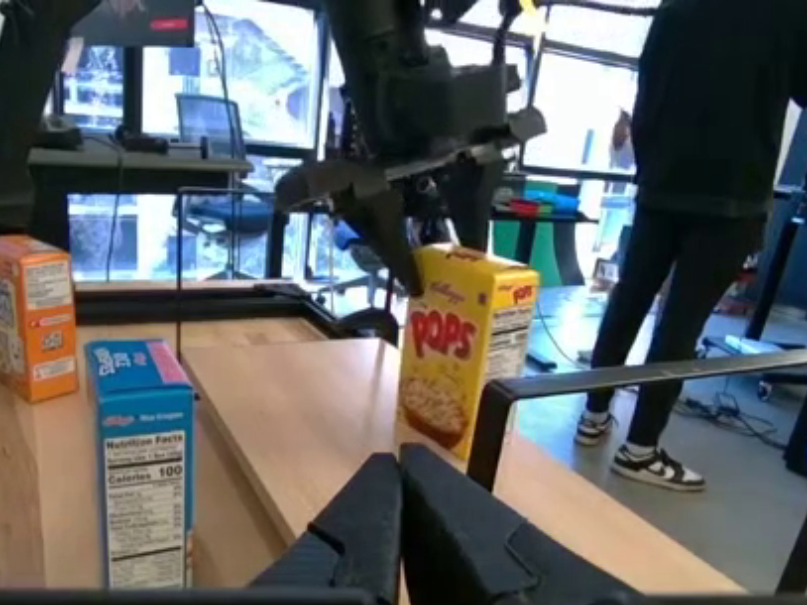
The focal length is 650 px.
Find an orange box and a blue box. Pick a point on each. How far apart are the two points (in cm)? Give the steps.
Orange box: at (26, 276), depth ≈ 49.3 cm
Blue box: at (137, 379), depth ≈ 29.5 cm
Offset across the image ≈ 16.5 cm
Depth offset = 49.3 - 29.5 = 19.8 cm
Straight-line distance = sqrt(offset across the image^2 + depth offset^2) = sqrt(16.5^2 + 19.8^2) = 25.8 cm
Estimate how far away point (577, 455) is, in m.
2.38
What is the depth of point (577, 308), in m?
4.03
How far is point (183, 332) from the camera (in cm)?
73.0
